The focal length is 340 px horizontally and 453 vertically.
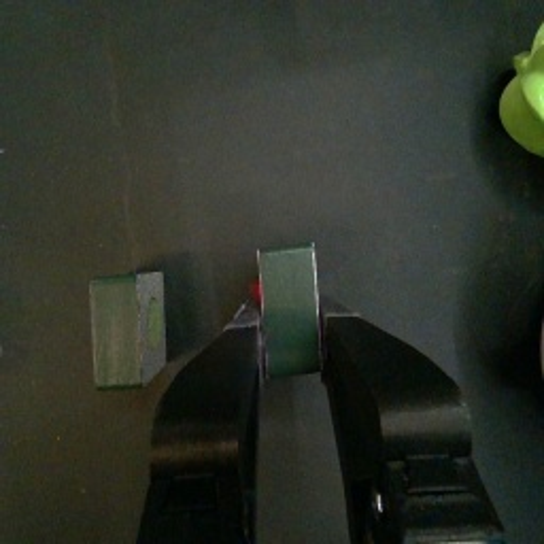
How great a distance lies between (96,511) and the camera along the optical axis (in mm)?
167

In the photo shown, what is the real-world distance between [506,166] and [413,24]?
7.5 cm

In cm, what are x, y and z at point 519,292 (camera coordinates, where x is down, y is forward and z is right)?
(0.9, 17.3, 12.9)

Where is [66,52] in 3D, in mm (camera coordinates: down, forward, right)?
(-85, 172, -108)

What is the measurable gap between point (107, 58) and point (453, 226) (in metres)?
0.193

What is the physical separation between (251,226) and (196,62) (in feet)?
0.230

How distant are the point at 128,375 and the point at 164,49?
123 mm

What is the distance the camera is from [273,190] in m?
0.171

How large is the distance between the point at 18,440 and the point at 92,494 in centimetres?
4.3

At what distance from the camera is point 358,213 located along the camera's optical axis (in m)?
0.173

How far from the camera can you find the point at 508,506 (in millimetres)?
171

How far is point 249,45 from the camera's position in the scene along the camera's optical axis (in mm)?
172

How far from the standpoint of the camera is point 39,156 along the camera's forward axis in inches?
6.72

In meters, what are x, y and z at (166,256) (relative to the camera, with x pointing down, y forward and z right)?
(-0.005, 0.170, -0.054)

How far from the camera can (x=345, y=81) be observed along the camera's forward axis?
6.81 inches

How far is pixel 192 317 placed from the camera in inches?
6.63

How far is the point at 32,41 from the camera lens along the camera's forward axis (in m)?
0.172

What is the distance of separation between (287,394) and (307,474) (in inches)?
1.27
